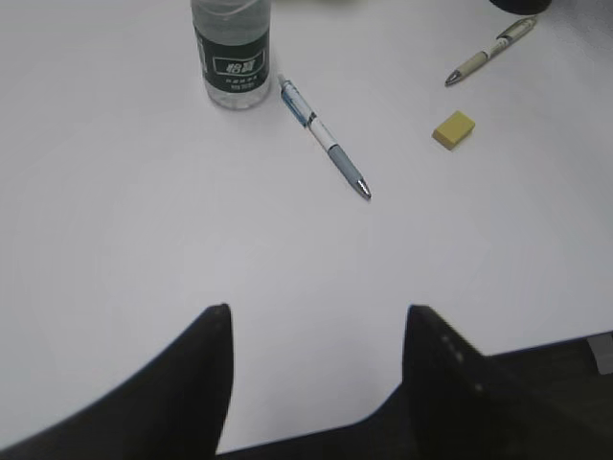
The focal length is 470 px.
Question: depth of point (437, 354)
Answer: Roughly 9.2 cm from the viewpoint.

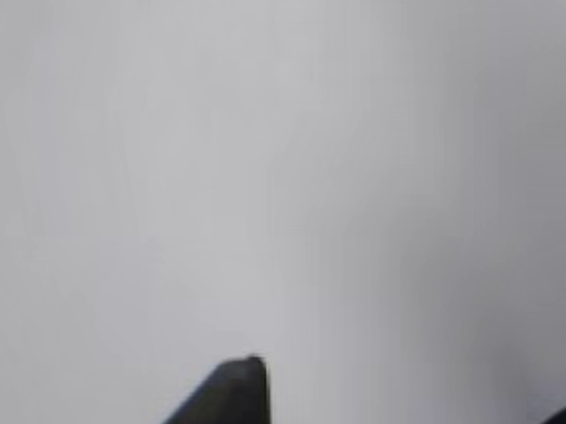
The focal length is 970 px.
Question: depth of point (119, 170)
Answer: Roughly 31.5 cm from the viewpoint.

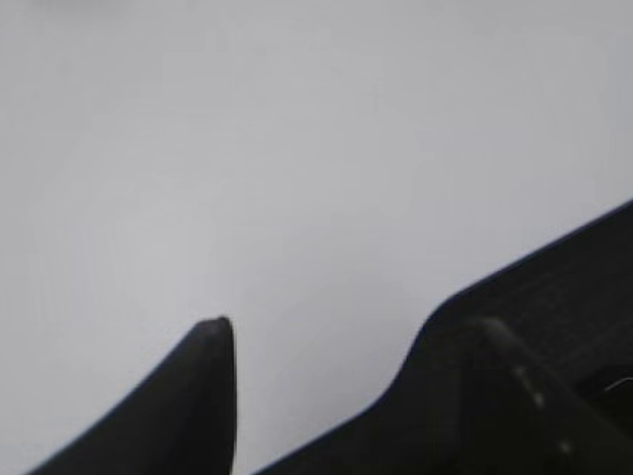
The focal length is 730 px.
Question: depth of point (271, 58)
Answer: Roughly 35.6 cm from the viewpoint.

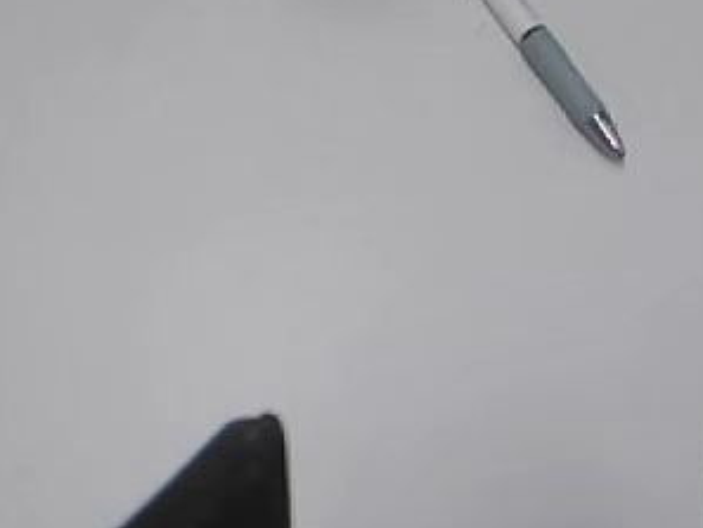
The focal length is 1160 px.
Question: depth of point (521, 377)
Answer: Roughly 35.2 cm from the viewpoint.

